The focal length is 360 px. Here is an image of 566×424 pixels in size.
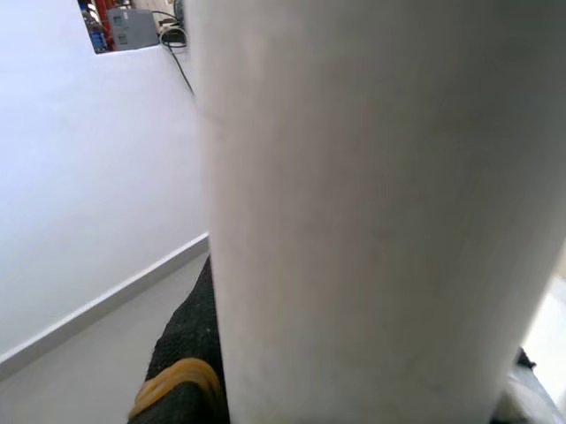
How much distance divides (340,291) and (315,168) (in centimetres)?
1.9

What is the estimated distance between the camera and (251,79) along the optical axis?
49mm

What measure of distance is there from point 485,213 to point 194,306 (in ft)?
0.175

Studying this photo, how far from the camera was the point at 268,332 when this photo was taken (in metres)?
0.058

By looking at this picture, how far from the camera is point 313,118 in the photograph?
48mm

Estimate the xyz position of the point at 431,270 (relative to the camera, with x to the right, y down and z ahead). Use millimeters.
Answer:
(21, 9, 52)

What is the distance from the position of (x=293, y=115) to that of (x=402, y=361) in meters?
0.042

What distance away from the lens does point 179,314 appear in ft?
0.231

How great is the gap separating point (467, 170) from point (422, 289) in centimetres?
1.8

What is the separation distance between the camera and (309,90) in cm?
4.7

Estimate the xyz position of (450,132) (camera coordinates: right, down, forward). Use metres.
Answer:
(0.022, -0.010, 0.047)

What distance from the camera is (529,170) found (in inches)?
1.95

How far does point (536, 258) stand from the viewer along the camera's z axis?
0.179 feet

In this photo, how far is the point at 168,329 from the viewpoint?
7.0 cm

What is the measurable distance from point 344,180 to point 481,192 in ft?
0.062

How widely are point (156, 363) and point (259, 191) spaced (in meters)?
0.036

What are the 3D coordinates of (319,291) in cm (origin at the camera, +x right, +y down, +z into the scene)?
(0.5, 1.3, 5.4)

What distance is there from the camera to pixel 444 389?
0.191 ft
